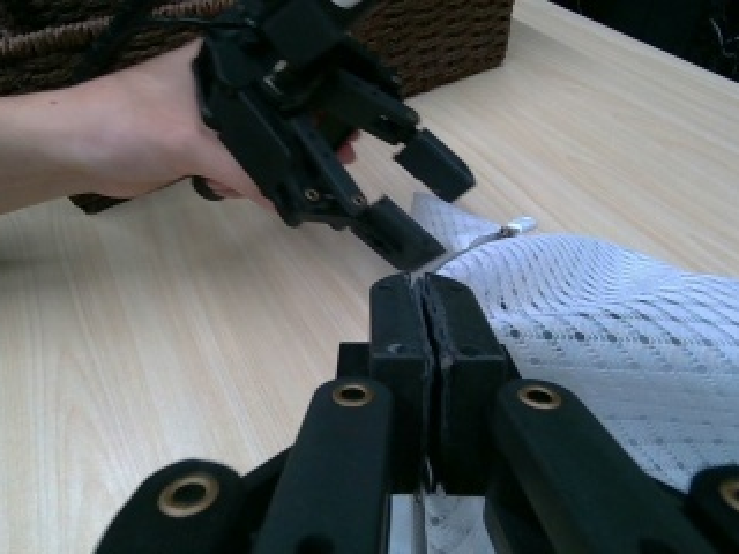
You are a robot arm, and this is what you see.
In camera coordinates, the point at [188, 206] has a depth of 36 centimeters.
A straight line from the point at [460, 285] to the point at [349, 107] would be 16 centimeters long.
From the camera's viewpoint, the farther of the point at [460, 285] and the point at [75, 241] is the point at [75, 241].
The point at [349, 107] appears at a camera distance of 24 centimeters.
